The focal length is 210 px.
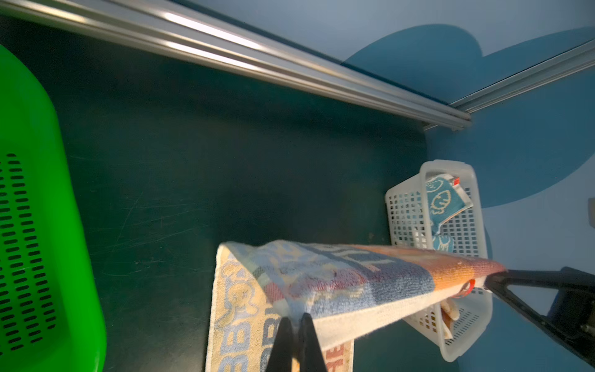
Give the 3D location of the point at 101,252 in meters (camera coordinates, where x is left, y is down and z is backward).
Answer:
(0.204, 0.054, -0.220)

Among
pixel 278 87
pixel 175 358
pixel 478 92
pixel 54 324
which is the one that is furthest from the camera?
pixel 478 92

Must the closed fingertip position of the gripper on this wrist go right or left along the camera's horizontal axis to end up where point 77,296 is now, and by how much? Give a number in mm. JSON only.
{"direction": "left", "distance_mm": 151}

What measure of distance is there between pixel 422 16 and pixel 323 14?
0.455ft

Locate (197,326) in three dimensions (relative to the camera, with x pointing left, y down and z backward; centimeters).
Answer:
(12.1, 15.1, -26.1)

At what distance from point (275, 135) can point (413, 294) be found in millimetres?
281

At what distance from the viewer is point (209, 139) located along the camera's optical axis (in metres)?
0.288

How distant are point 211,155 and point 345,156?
0.260 metres

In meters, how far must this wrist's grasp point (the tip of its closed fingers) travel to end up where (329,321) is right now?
0.021

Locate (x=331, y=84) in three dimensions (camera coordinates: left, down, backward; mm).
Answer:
(-59, -169, -331)

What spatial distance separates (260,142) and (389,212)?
31.7 centimetres

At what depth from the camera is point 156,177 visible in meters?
0.251

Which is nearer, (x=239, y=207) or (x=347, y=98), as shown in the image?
(x=239, y=207)

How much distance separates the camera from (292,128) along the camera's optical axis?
36.2cm

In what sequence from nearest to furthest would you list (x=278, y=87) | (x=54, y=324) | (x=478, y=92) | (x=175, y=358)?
(x=54, y=324), (x=175, y=358), (x=278, y=87), (x=478, y=92)

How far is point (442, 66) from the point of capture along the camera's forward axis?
0.389 m

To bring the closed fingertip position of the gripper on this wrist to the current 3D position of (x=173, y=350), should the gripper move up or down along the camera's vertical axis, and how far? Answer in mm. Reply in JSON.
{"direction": "down", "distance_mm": 117}

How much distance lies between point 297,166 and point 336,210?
11.2 centimetres

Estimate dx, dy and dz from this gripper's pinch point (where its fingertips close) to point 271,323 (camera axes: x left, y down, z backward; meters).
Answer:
(0.032, 0.120, -0.207)

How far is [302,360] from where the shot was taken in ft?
0.226

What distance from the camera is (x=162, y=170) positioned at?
25.5cm

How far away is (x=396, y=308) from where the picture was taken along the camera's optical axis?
127 mm

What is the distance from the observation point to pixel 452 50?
0.350 meters

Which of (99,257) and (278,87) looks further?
(278,87)

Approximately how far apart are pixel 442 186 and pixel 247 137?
45.9cm

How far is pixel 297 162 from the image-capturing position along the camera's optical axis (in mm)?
363

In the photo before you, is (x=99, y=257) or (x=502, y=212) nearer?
(x=99, y=257)
